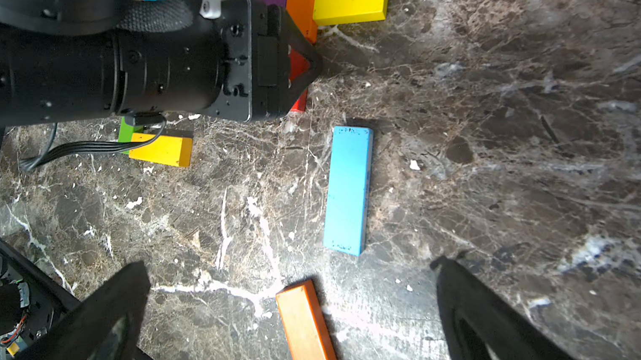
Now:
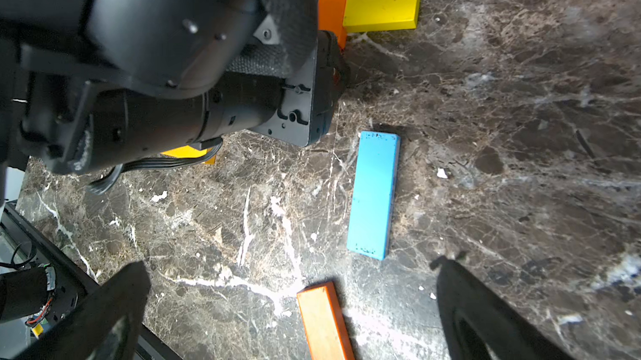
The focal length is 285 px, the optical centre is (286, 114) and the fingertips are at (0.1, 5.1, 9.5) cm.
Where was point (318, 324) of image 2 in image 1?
[298, 323]
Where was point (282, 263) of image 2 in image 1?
[261, 264]
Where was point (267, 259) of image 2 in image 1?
[246, 261]
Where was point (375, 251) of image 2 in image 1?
[351, 247]
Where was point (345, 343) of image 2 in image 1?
[325, 341]
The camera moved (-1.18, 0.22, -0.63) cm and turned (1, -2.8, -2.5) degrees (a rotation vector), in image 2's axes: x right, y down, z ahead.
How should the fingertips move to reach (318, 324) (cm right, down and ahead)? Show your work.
In image 1: (298, 323)
Lens distortion: small
With the camera's turn undone = (298, 323) rotated by (-1, 2.8, 2.5) degrees = (303, 332)
Disparity in x = 303 − 318 = -15 px
Pixels from centre = 303 − 286 = 17 px
Depth = (focal length × move right − pixels from centre × move ahead) ÷ disparity = (285 × (-1.18) − 17 × (-0.63)) ÷ (-15) = (-336.3 − (-10.71)) ÷ (-15) = -325.59 ÷ (-15) = 21.7 cm
Right of the camera ≈ 2.5 cm
Down from the camera ≈ 14.9 cm
From the fingertips = (right, down, depth) − fingertips = (2.5, 14.9, 21.7) − (0.1, 5.1, 9.5) = (2.4, 9.8, 12.2) cm
If I closed now, would that point be between the fingertips? no
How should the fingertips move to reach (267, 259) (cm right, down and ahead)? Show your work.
In image 1: (246, 261)
Lens distortion: small, but non-square pixels can throw off triangulation
Estimated depth ≈ 27.0 cm
Right of the camera ≈ -1.8 cm
Down from the camera ≈ 12.9 cm
From the fingertips = (right, down, depth) − fingertips = (-1.8, 12.9, 27.0) − (0.1, 5.1, 9.5) = (-1.9, 7.8, 17.5) cm
If I closed now, would that point be between the fingertips? no
